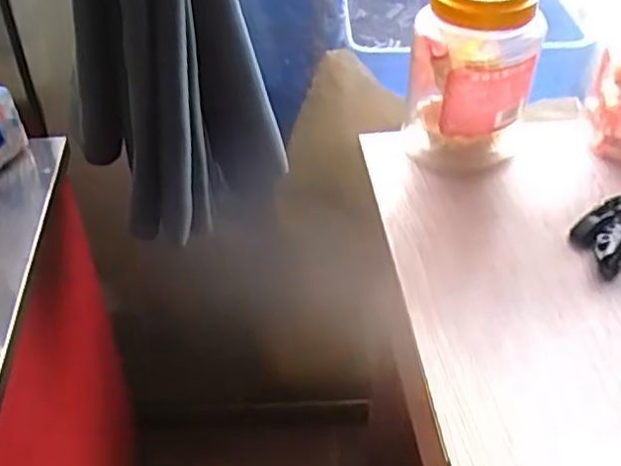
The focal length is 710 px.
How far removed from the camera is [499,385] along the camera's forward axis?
501 millimetres

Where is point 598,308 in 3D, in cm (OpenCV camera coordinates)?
(21.4, 5.5, 55.2)

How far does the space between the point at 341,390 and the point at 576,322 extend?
78.8cm

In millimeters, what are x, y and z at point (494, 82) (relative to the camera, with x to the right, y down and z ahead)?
(157, -129, 615)

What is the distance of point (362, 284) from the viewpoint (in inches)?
47.00

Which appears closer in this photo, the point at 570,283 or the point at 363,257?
the point at 570,283

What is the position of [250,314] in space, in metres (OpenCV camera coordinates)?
(-0.109, 0.145, 1.275)

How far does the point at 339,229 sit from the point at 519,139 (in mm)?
481

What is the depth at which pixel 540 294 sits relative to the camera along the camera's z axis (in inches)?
21.90

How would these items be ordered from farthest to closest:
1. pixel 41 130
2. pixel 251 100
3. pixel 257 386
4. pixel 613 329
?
pixel 257 386 > pixel 41 130 > pixel 251 100 > pixel 613 329

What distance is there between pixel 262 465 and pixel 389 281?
1.317 feet

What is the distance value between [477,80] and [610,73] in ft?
0.426

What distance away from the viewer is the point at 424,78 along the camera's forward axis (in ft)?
2.199

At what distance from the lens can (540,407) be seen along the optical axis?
491 mm

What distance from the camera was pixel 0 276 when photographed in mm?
709

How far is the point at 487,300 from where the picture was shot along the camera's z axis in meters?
0.551

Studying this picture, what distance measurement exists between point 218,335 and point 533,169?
731 mm

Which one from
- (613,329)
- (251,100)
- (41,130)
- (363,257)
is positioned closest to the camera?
(613,329)

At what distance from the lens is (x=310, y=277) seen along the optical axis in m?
1.208

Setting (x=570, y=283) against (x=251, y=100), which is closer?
(x=570, y=283)

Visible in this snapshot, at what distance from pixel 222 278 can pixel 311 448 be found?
0.335m

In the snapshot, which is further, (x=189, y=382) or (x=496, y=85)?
(x=189, y=382)

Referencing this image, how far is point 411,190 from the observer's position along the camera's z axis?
657 mm
